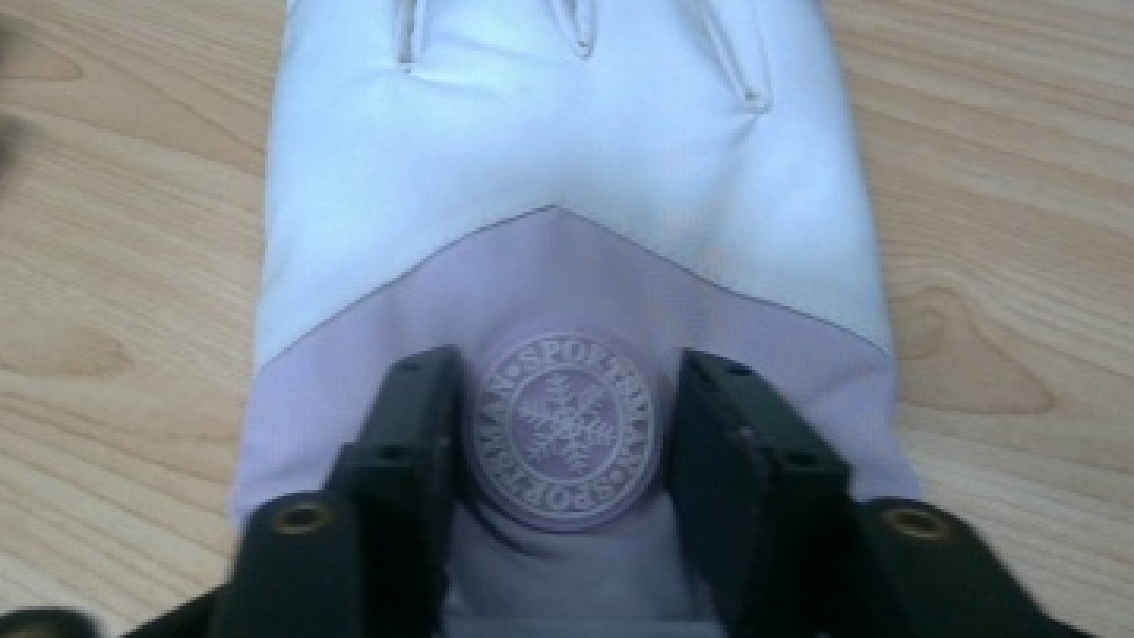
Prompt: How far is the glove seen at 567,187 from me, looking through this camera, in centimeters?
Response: Around 10.2 centimeters.

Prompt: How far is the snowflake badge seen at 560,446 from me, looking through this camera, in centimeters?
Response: Around 9.4 centimeters.

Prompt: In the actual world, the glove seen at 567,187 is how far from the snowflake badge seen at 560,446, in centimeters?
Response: About 3.9 centimeters.

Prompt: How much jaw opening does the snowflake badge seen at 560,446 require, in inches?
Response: I'd estimate 1.0 inches.

